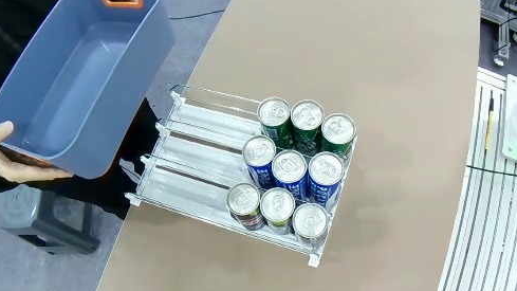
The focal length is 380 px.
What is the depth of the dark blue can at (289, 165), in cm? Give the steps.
Real span ≈ 5.9 cm
Opposite edges: (289, 150), (289, 191)
Apparent span = 191 − 150 = 41 px
Depth = focal length × real span / apparent span = 380 × 5.9 / 41 = 54.7 cm
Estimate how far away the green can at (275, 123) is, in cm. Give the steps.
Real span ≈ 4.4 cm
Opposite edges: (262, 125), (290, 122)
Apparent span = √((290 − 262)² + (125 − 122)²) = 28 px
Depth = focal length × real span / apparent span = 380 × 4.4 / 28 = 59.7 cm
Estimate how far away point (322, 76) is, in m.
0.738
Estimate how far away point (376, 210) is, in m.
0.654
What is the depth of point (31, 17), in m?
0.510
